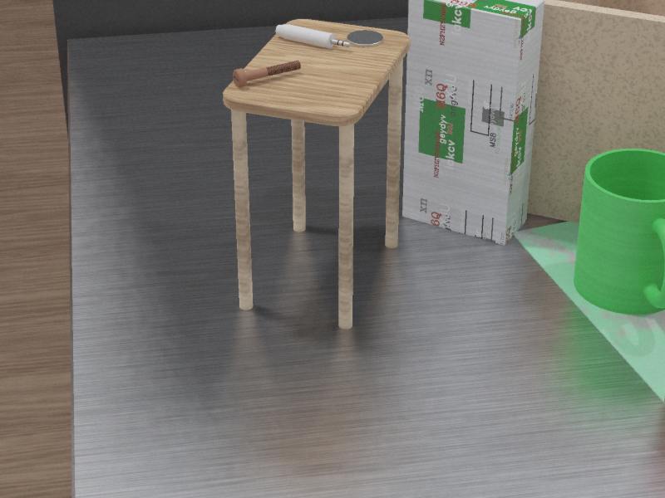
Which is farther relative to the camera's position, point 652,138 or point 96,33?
point 96,33

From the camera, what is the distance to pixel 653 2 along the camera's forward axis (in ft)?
4.032

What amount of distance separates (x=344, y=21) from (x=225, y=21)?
4.67 inches

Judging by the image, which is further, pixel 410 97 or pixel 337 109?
pixel 410 97

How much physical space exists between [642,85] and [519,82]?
0.293 feet

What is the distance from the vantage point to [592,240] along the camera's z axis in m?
0.963

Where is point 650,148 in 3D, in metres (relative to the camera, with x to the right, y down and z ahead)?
(0.228, -0.072, 1.022)

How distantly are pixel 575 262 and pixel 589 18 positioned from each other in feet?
0.559

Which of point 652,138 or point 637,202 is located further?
point 652,138

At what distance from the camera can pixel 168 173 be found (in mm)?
1145

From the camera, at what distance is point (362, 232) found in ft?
3.499

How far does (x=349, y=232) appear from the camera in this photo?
0.921 metres

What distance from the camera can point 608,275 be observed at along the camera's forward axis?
3.162 ft

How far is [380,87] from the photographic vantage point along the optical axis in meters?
0.911

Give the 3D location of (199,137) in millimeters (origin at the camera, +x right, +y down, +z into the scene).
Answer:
(-112, -94, 1198)

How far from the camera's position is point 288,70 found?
0.911m

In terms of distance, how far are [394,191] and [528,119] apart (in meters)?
0.109
